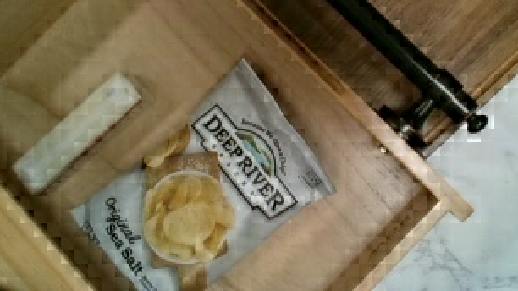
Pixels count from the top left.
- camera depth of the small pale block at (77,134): 42 cm
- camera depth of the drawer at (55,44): 46 cm
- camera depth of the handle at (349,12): 39 cm
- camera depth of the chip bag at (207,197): 40 cm
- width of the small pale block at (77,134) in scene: 3 cm
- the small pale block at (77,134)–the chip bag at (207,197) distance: 12 cm
